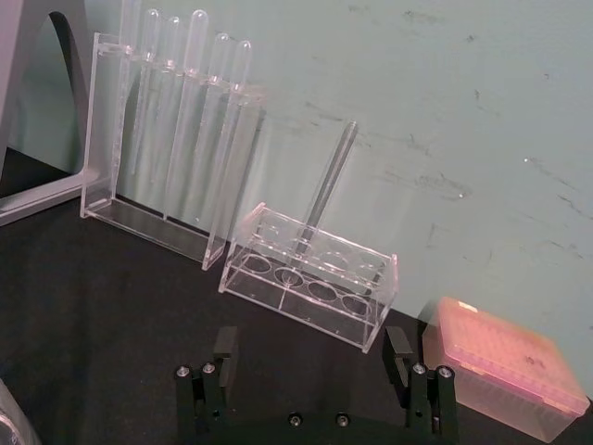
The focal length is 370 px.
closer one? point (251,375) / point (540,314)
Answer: Pretty sure it's point (251,375).
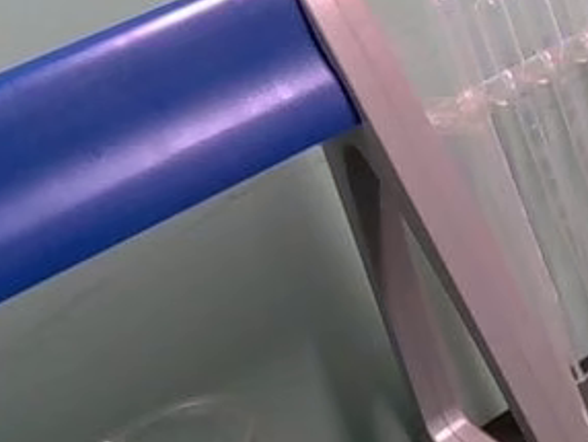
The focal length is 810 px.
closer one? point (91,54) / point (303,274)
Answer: Pretty sure it's point (91,54).
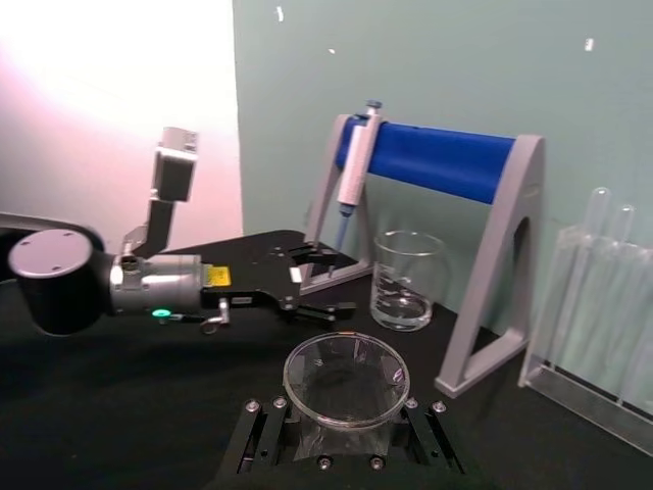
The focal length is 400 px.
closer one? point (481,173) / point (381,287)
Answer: Pretty sure it's point (481,173).
